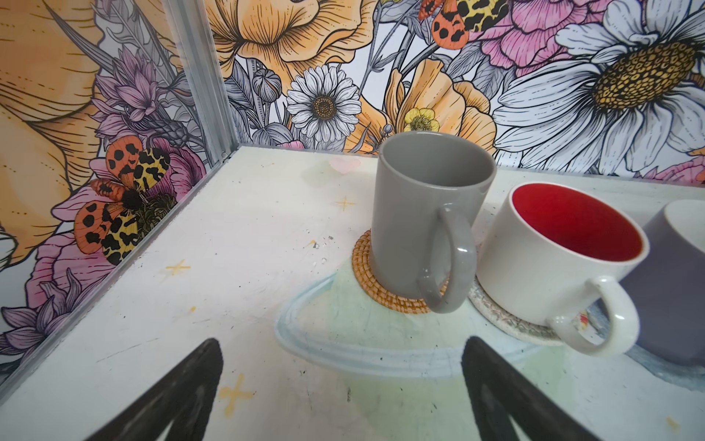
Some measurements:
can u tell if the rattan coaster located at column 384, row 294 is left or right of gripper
Right.
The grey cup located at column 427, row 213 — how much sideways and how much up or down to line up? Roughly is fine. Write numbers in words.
Two inches to the right / one inch up.
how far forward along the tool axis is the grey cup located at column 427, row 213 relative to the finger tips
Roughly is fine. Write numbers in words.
Three inches.
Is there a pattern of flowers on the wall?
Yes, the wall is covered with large, colourful flowers.
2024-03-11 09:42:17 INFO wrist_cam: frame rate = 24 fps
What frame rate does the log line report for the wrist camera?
24 fps
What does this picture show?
Three mugs stand in a row on a painted white surface in front of floral wallpaper, with two dark gripper fingers at the bottom edge.
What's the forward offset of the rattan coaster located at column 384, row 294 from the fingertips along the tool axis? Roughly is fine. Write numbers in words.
Four inches.
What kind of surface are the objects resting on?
A white painted tabletop
